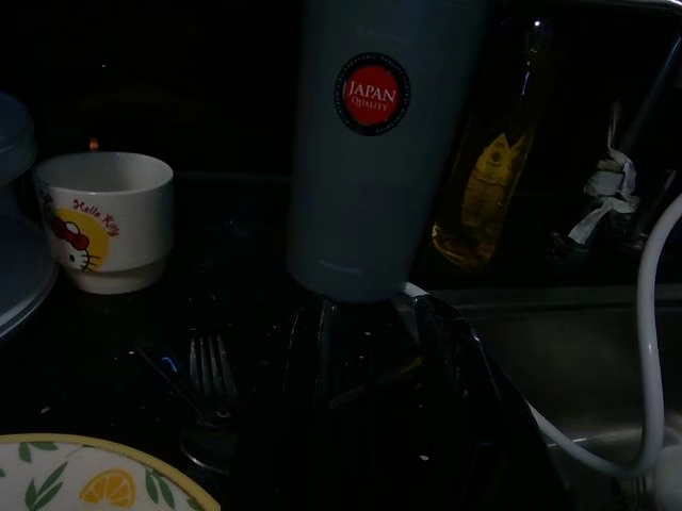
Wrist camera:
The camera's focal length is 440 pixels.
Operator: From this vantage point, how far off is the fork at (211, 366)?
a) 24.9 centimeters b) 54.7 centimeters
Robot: a
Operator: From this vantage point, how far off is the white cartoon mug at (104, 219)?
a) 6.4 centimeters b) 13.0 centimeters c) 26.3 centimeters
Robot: c
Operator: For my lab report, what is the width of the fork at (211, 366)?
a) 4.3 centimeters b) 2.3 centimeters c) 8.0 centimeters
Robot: b
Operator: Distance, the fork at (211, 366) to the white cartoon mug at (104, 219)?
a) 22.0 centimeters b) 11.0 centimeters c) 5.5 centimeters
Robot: b
